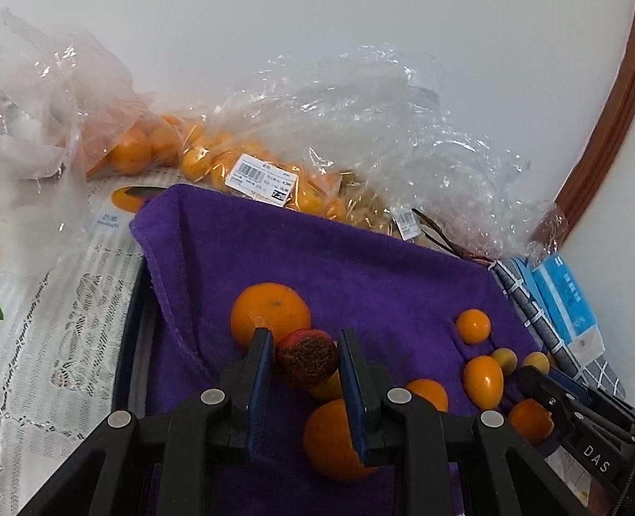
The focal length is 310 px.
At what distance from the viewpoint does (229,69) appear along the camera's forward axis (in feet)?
0.930

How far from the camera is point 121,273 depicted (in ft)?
0.530

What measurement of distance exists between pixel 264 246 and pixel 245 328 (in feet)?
0.270

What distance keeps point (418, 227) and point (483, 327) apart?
13.2 centimetres

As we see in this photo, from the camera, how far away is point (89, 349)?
11.9 cm

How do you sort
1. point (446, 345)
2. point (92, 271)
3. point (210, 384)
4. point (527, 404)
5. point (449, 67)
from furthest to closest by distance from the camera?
point (449, 67)
point (446, 345)
point (527, 404)
point (92, 271)
point (210, 384)

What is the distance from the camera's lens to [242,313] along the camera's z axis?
0.490 feet

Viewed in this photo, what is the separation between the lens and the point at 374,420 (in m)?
0.073

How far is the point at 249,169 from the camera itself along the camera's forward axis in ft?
0.883

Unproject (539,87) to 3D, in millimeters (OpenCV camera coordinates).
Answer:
(380, -286, 365)

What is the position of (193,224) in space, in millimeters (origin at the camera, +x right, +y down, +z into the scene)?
(-80, -21, 189)

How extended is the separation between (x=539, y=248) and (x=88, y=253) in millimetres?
610

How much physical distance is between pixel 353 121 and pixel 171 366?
1.019 ft

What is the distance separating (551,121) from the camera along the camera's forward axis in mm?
413

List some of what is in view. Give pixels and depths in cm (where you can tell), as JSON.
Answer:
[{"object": "large orange", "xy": [269, 312], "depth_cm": 15.0}, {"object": "purple towel", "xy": [360, 271], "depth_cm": 25.7}, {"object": "lace tablecloth", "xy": [6, 362]}]

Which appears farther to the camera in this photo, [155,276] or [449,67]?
[449,67]

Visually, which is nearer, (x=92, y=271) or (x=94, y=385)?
(x=94, y=385)

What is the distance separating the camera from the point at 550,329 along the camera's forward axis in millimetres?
258
